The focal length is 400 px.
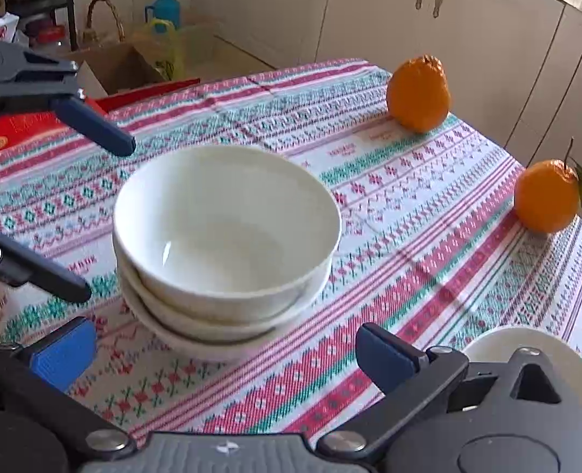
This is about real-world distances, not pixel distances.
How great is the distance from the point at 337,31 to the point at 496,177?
3.377 ft

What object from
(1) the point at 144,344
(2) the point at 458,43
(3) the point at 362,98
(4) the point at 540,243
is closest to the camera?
(1) the point at 144,344

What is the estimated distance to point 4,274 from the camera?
0.13 meters

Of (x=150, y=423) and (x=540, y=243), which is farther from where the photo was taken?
(x=540, y=243)

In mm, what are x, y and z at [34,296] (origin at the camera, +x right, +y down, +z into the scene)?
(-167, 41, 225)

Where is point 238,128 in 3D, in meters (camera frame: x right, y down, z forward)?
(-0.052, -0.110, 0.401)

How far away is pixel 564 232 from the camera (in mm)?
415

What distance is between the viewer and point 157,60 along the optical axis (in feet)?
4.18

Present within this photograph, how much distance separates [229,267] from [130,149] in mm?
93

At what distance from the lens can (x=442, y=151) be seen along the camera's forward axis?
0.46 meters

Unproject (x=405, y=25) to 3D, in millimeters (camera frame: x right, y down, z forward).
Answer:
(366, -625, 1067)

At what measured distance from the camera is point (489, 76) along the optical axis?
3.128ft

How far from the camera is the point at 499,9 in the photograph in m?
0.83

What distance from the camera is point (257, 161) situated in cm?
22.8

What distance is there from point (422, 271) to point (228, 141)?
21.7cm

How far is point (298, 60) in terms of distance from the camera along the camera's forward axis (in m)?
1.46

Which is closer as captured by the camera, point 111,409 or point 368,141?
point 111,409

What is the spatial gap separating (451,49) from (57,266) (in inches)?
45.57

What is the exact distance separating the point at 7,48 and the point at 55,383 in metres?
0.20

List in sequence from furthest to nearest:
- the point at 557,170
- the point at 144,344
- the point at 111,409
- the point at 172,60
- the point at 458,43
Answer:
the point at 172,60 > the point at 458,43 > the point at 557,170 > the point at 144,344 > the point at 111,409

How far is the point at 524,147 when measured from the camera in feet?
3.16

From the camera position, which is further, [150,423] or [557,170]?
[557,170]

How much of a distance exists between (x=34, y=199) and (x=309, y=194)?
22.9 centimetres
